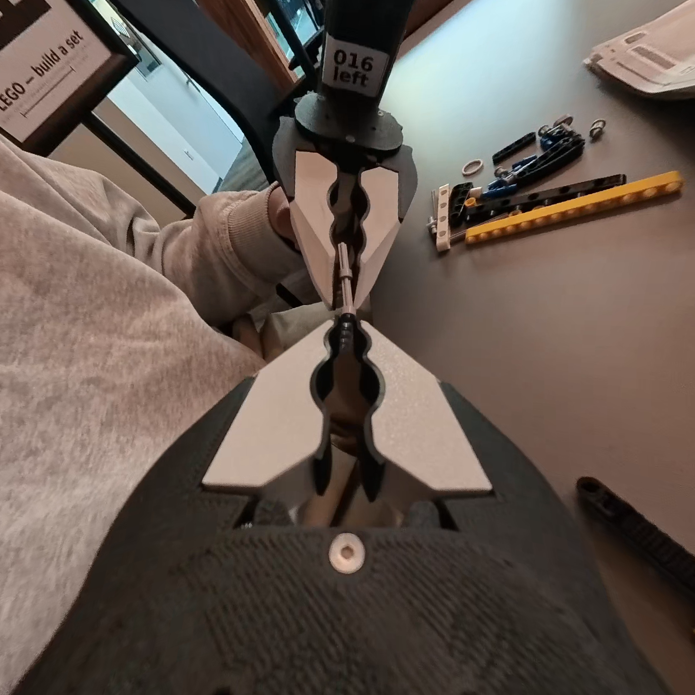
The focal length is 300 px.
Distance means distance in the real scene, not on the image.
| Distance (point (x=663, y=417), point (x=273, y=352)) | 30.2 centimeters |
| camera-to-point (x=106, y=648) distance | 4.0 centimeters |
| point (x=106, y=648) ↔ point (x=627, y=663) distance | 7.2 centimeters |
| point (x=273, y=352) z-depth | 33.6 centimeters |
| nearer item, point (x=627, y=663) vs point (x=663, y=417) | point (x=627, y=663) |
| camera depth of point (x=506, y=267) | 18.4 centimeters |
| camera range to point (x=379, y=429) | 7.7 centimeters |
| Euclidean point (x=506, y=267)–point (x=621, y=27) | 24.1 centimeters |
